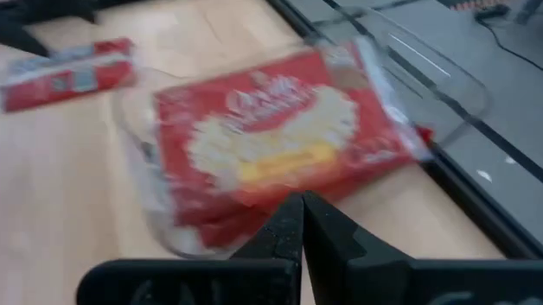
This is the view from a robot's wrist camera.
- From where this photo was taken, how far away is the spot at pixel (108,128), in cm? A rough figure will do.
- 32 centimetres
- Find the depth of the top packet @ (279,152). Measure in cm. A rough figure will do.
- 18 centimetres
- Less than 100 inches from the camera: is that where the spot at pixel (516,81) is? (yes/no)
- yes
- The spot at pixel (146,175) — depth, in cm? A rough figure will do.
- 29 centimetres
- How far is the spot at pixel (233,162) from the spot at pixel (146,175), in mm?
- 148 millimetres
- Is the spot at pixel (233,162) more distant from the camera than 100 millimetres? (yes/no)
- yes
